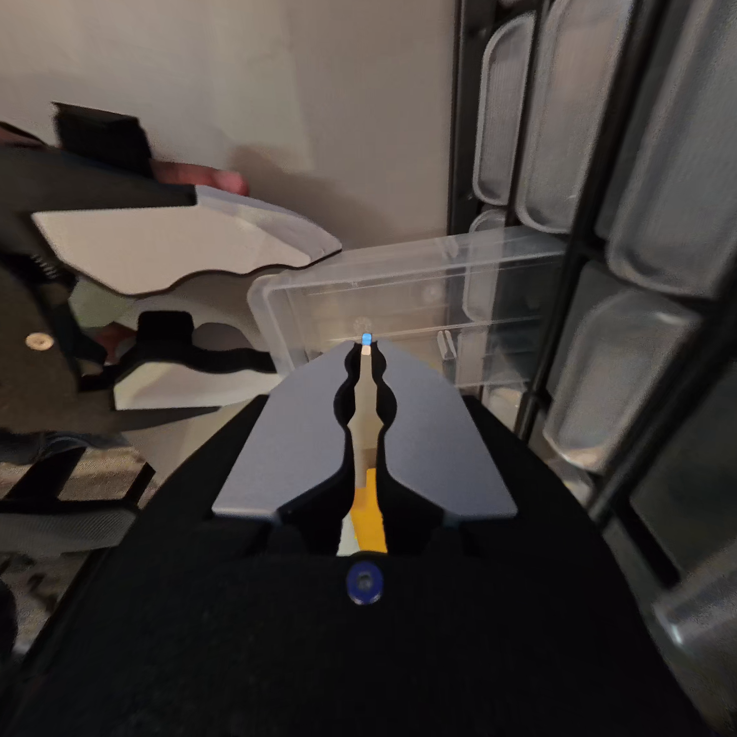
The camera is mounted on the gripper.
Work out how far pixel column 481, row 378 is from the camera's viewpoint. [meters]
0.147 meters.
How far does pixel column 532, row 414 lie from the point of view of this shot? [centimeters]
13.3 centimeters.
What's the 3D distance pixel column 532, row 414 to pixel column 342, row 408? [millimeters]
88 millimeters.
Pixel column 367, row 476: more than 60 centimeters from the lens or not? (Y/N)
N.
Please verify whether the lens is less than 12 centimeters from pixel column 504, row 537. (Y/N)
Y.
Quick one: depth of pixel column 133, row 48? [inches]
5.5 inches.
